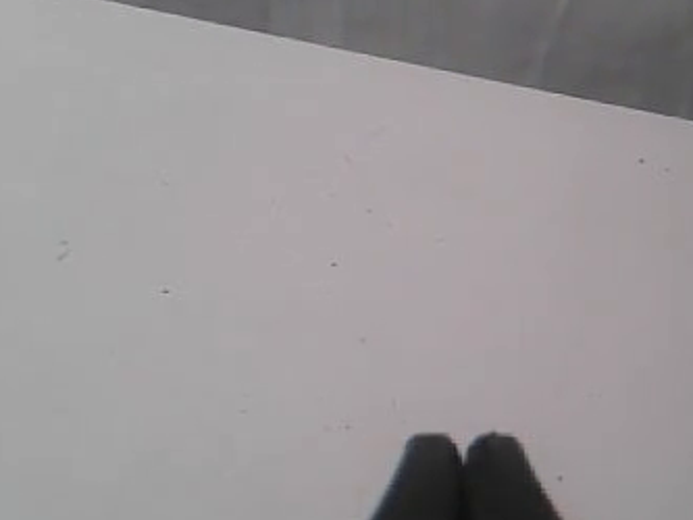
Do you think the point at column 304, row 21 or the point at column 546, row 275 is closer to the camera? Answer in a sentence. Weighing the point at column 304, row 21 against the point at column 546, row 275 for camera distance, the nearer is the point at column 546, row 275.
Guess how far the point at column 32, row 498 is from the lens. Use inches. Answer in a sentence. The point at column 32, row 498 has a depth from the camera of 14.6 inches.
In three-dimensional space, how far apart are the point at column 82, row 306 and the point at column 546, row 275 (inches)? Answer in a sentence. The segment joining the point at column 82, row 306 and the point at column 546, row 275 has a length of 8.6 inches.
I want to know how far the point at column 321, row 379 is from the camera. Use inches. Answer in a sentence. The estimated depth of the point at column 321, row 379 from the camera is 17.0 inches.
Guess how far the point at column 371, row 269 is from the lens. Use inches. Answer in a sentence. Along the camera's viewing axis, the point at column 371, row 269 is 19.7 inches out.
